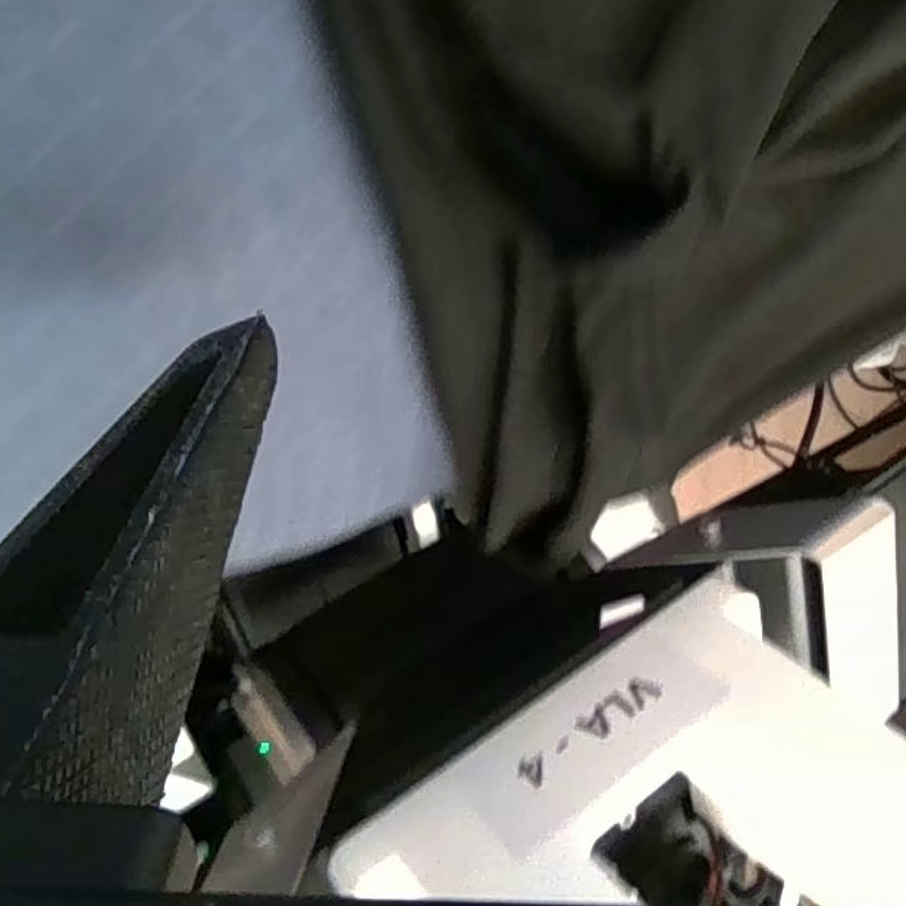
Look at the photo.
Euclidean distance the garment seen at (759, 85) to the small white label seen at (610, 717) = 0.250 m
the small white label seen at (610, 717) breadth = 0.041 m
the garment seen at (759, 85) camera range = 0.163 m
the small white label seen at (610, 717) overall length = 0.094 m
